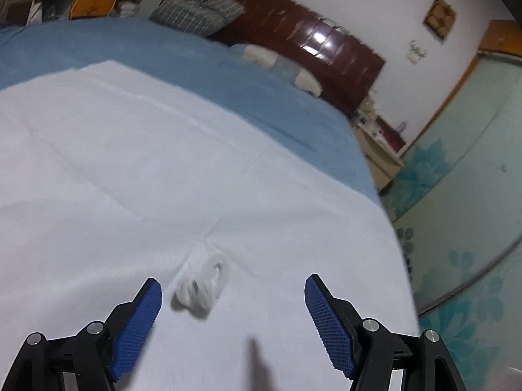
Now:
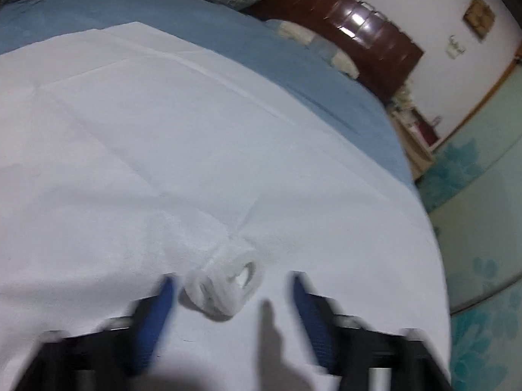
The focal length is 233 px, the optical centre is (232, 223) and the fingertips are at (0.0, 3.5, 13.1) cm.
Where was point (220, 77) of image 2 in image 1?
[185, 117]
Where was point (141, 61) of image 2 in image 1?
[117, 105]
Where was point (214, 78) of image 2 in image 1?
[180, 118]
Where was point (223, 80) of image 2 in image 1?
[187, 119]
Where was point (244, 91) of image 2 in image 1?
[208, 128]
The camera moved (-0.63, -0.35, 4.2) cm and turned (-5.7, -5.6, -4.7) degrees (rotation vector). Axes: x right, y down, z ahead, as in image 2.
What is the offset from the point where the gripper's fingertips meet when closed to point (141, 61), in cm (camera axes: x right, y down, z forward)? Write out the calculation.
Match in image 1: (117, 105)
Lens distortion: too large to triangulate
Depth ≈ 20.6 cm
Right of the camera ≈ -10.4 cm
Down from the camera ≈ -18.7 cm
From the fingertips = (right, down, depth) − fingertips = (-10.4, -18.7, 20.6) − (0.0, 3.5, 13.1) = (-10.4, -22.2, 7.5) cm
Would closing now pinch that exact spot? no
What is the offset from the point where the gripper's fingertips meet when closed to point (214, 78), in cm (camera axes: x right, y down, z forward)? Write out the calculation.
Match in image 1: (180, 118)
Lens distortion: too large to triangulate
Depth ≈ 24.3 cm
Right of the camera ≈ -2.1 cm
Down from the camera ≈ -17.6 cm
From the fingertips = (right, down, depth) − fingertips = (-2.1, -17.6, 24.3) − (0.0, 3.5, 13.1) = (-2.1, -21.1, 11.2) cm
Would closing now pinch that exact spot? no
